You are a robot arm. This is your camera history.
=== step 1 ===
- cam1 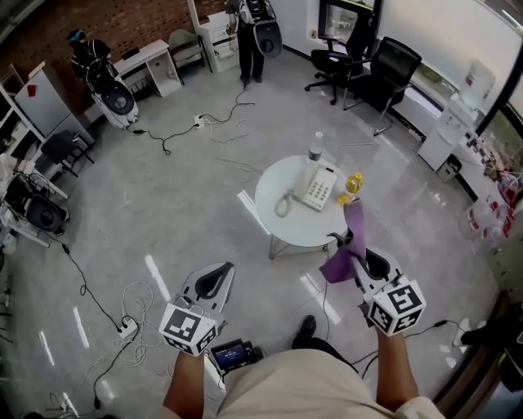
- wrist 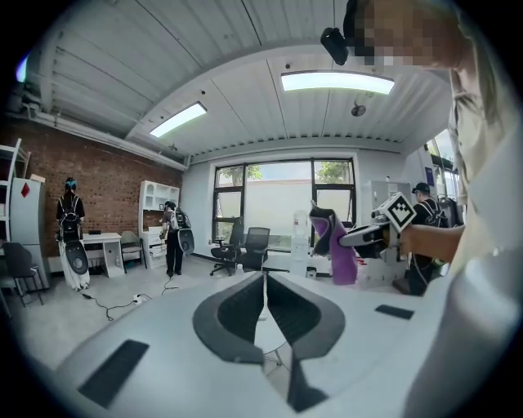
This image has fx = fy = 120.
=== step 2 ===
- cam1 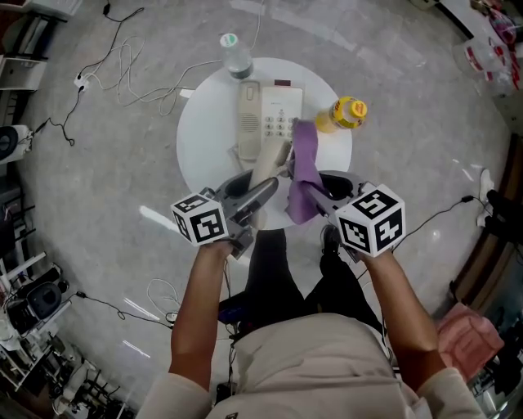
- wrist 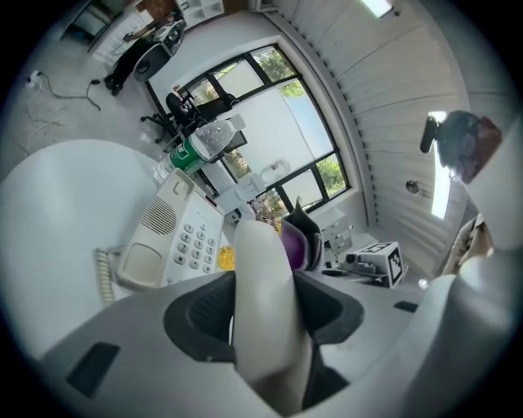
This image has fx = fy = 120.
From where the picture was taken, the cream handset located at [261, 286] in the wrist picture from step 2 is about 0.08 meters away.
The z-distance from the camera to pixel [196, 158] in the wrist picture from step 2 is 0.22 meters.
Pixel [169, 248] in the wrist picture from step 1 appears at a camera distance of 1.88 meters.
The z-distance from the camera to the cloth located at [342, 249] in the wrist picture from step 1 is 0.26 meters.
